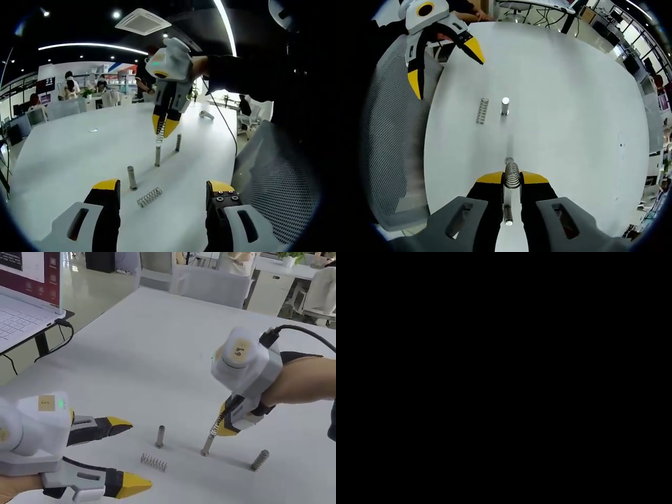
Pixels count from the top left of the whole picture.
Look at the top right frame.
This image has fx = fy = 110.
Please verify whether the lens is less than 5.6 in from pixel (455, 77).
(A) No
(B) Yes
A

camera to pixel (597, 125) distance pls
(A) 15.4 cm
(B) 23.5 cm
B

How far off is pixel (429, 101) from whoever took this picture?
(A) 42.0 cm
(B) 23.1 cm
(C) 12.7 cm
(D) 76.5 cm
B

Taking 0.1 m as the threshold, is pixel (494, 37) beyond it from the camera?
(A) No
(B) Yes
B

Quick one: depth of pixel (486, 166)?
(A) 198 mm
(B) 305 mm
A

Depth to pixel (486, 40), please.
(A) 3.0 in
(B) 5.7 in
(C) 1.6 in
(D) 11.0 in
D

